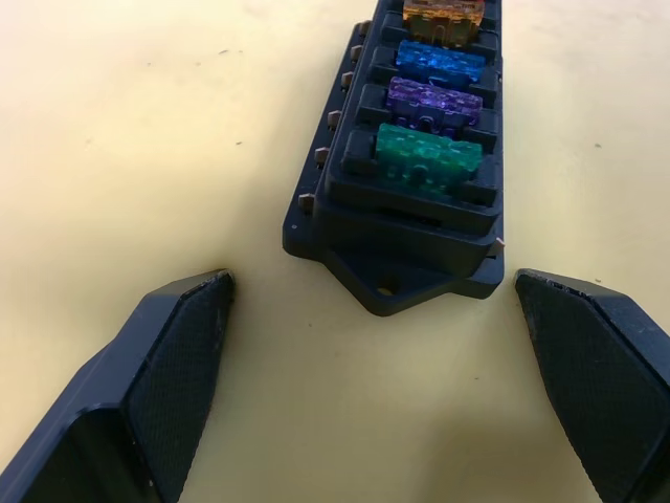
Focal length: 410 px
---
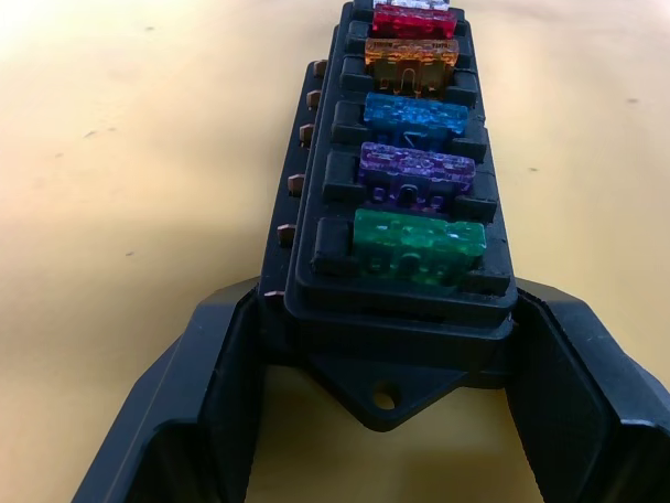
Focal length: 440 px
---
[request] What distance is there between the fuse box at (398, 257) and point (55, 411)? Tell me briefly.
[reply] Approximately 0.073 metres.
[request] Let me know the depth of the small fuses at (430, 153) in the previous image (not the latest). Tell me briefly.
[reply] 0.084 metres from the camera.
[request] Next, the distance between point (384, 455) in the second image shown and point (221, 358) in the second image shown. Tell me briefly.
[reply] Best guess: 0.041 metres.
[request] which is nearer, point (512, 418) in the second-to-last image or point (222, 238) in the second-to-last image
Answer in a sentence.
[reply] Pretty sure it's point (512, 418) in the second-to-last image.
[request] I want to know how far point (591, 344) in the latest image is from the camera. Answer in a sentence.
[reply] I'd estimate 0.065 metres.
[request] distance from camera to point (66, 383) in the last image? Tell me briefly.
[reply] 0.087 metres or so.
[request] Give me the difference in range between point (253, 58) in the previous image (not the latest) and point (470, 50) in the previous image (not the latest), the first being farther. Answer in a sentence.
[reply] It's 0.034 metres farther away.
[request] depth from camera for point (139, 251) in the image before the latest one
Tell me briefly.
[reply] Around 0.104 metres.
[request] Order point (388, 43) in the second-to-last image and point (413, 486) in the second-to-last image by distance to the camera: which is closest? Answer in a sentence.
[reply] The closer one is point (413, 486) in the second-to-last image.
